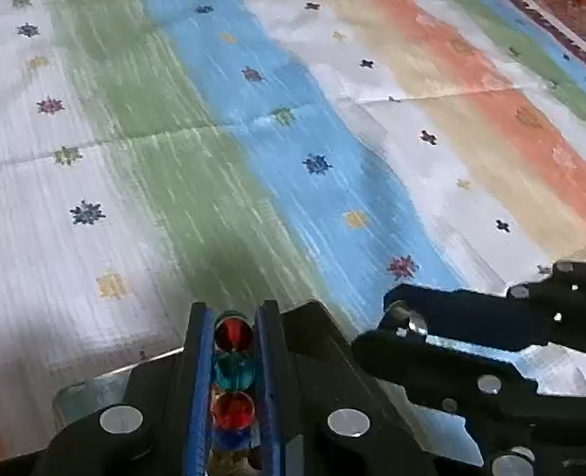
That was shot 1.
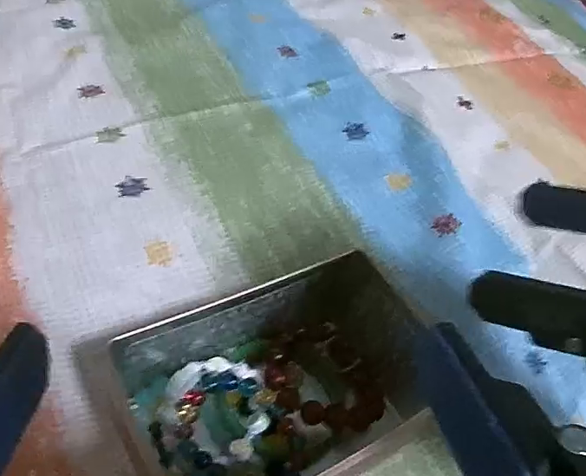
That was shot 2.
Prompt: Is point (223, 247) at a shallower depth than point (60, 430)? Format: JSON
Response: {"result": false}

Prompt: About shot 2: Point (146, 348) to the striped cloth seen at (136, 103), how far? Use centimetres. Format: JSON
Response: {"result_cm": 24.6}

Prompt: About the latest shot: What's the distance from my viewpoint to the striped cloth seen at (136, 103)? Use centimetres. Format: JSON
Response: {"result_cm": 40.6}

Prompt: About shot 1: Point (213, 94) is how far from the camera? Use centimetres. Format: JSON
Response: {"result_cm": 45.3}

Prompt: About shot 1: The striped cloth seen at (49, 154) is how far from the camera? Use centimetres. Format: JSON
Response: {"result_cm": 35.8}

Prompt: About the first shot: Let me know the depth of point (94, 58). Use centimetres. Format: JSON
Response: {"result_cm": 43.7}

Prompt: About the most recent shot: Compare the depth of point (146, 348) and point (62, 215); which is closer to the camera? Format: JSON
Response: {"result": "point (146, 348)"}

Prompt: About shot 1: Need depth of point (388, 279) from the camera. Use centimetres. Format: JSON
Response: {"result_cm": 37.5}

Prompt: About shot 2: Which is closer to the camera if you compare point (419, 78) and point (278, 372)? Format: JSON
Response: {"result": "point (278, 372)"}

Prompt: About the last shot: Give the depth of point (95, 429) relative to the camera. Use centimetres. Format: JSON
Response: {"result_cm": 24.3}

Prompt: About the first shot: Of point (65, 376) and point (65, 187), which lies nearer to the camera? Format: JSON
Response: {"result": "point (65, 376)"}

